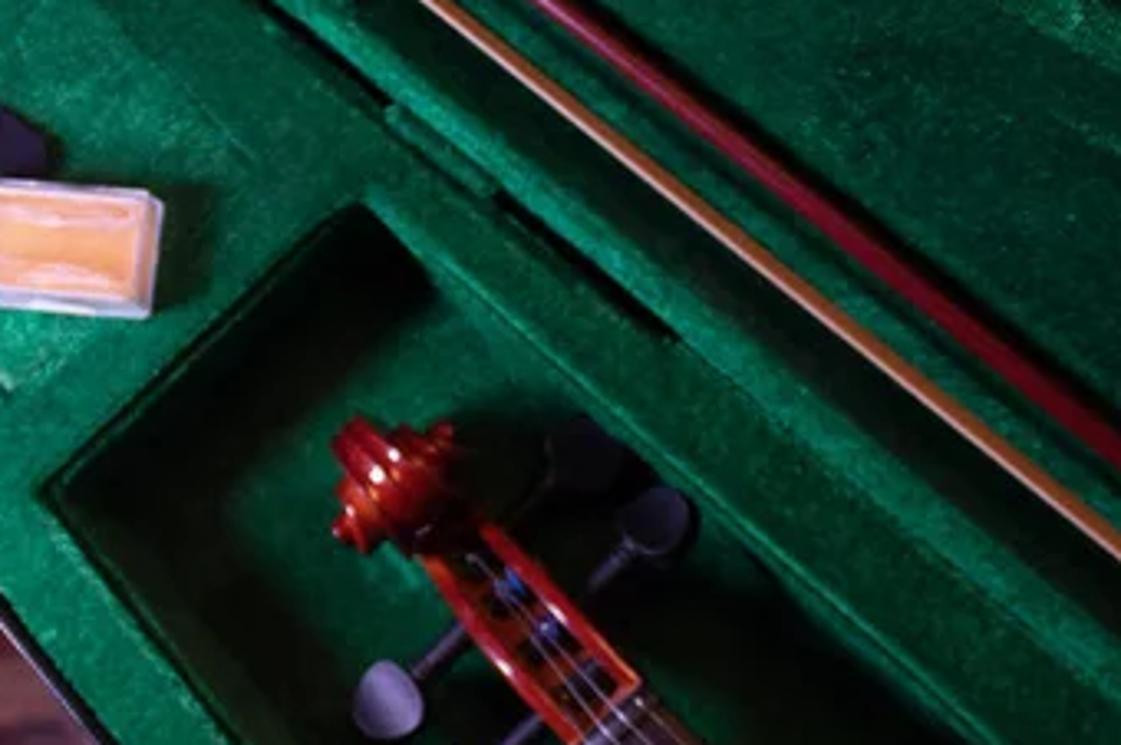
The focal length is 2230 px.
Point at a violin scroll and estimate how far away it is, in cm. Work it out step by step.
Position in the image: (393, 482)
Edge pixels: (344, 542), (443, 423)
Apparent size = sqrt((443 - 344)^2 + (542 - 423)^2) = 155 px
Real size ≈ 4.2 cm
Distance = focal length * real size / apparent size = 2230 * 4.2 / 155 = 60.4 cm
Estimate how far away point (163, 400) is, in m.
0.67
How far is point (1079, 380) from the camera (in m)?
0.61
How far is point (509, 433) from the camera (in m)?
0.70
